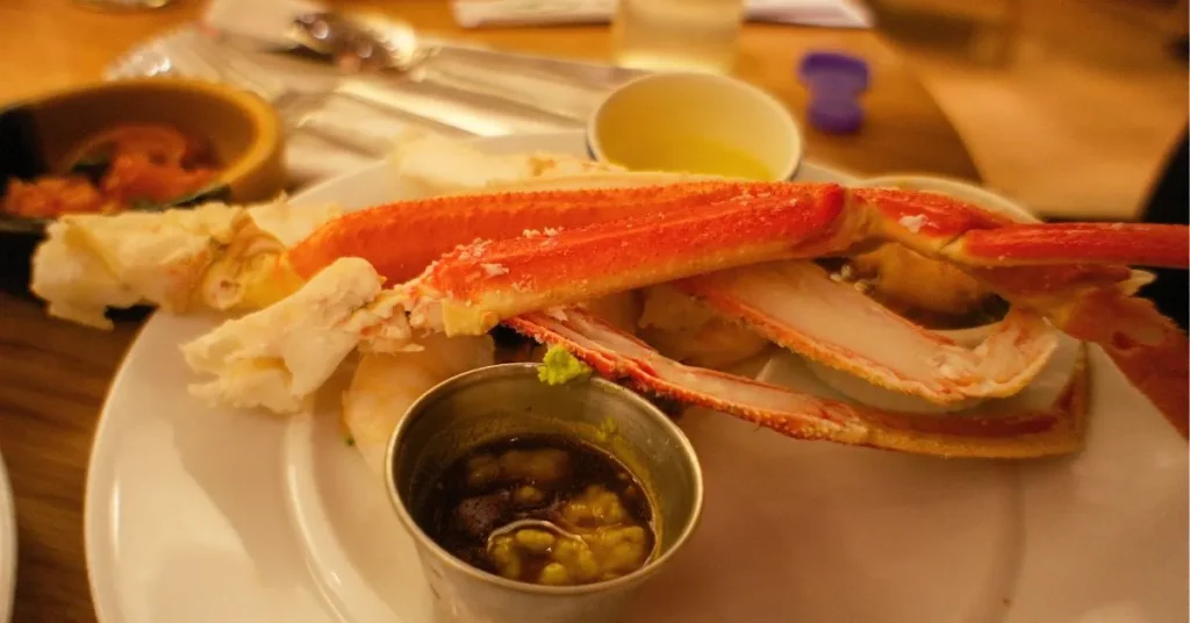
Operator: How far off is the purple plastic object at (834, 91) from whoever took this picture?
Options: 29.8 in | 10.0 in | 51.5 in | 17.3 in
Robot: 17.3 in
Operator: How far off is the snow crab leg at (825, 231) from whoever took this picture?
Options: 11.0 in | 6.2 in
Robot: 11.0 in
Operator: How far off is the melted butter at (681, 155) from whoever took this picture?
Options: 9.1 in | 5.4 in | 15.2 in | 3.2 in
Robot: 15.2 in
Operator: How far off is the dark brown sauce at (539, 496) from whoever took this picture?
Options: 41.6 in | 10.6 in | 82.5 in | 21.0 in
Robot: 10.6 in
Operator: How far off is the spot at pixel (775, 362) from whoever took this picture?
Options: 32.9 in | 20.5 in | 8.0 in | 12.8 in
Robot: 12.8 in
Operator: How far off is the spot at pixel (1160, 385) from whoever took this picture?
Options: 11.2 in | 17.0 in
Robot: 11.2 in
